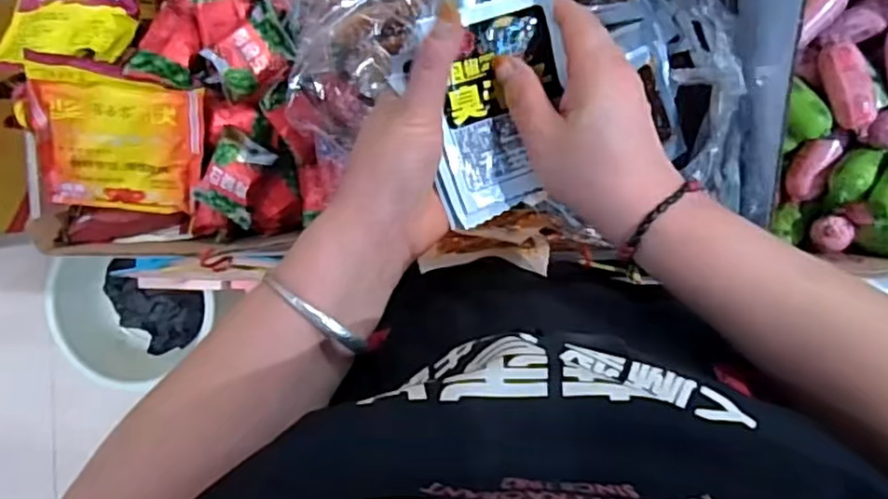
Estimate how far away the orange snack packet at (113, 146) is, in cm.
55.9
